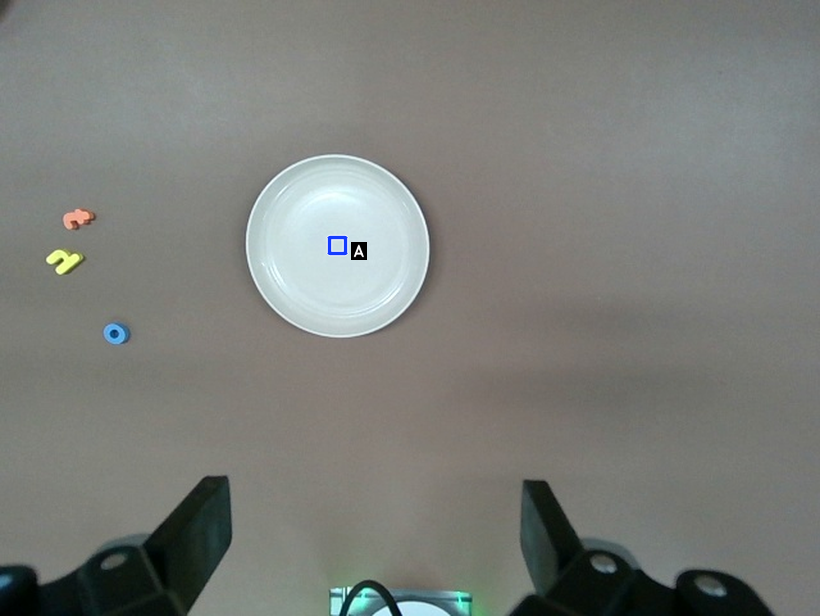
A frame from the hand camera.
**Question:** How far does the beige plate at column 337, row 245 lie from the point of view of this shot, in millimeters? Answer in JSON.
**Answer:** {"answer_mm": 558}

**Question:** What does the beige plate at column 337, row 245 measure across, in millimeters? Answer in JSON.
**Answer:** {"answer_mm": 201}

